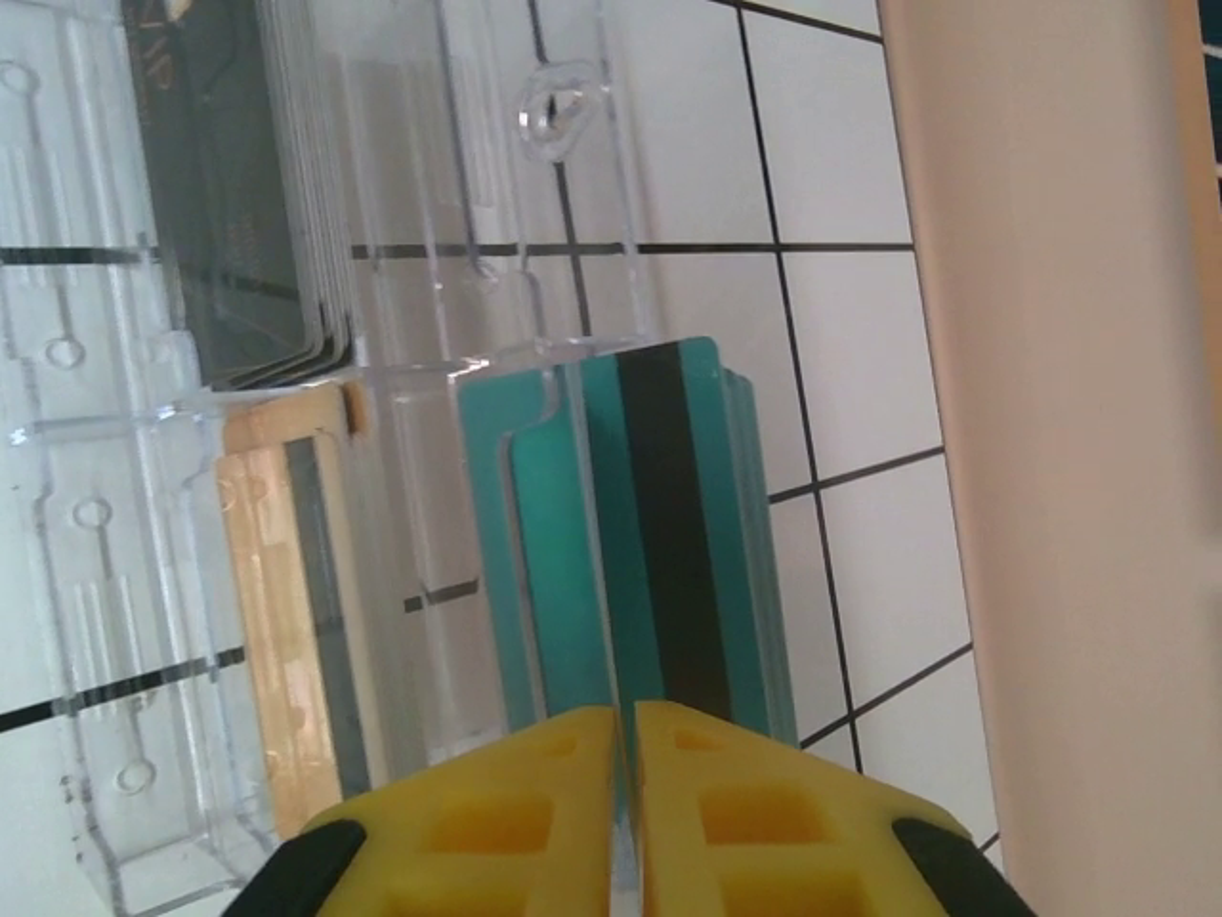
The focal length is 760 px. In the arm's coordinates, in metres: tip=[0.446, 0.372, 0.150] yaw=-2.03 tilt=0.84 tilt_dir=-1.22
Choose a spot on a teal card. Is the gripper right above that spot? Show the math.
Teal card: pixel (669, 535)
Spot straight below the gripper: (320, 645)
Error right in the image ≈ 0.014 m
Error up in the image ≈ 0.026 m
Image right, in the arm's axes = (cos(yaw), sin(yaw)) = (cos(-2.03), sin(-2.03)) = (-0.443, -0.896)
Image up, in the arm's axes = (-sin(yaw), cos(yaw)) = (0.896, -0.443)
Move = error right · image right + error up · image up = 0.014 · (-0.443, -0.896) + 0.026 · (0.896, -0.443) = (0.017, -0.024) m
New position = tip + move = (0.446, 0.372) + (0.017, -0.024) = (0.463, 0.348) m
Distance to move = √(0.017² + (-0.024)²) = 0.029 m
Lined up (within 0.02 m)? 0.029 ≥ 0.02, so no
